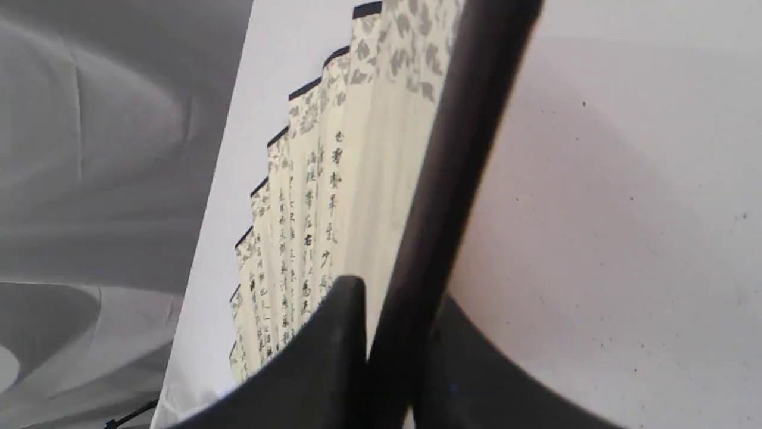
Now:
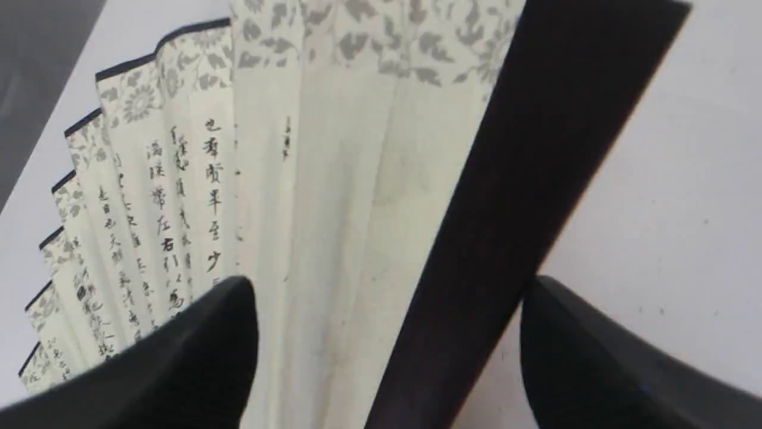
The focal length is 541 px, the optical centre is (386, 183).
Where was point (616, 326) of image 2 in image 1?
on the gripper
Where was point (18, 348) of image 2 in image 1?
[230, 337]
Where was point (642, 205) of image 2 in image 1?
out of view
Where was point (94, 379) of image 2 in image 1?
on the gripper
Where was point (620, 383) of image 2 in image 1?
on the gripper
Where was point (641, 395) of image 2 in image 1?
on the gripper
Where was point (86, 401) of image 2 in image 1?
on the gripper
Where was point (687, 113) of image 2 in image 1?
out of view
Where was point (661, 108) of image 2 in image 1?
out of view
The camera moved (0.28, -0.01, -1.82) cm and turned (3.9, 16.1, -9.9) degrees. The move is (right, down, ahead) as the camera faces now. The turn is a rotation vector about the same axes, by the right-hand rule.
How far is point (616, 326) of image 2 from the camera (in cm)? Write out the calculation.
Same point in image 1: it moves with the camera, so can't triangulate
Depth by eye ≈ 9.2 cm
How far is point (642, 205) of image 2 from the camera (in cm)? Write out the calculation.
Same point in image 1: out of view, so can't triangulate
Depth by eye ≈ 15.4 cm
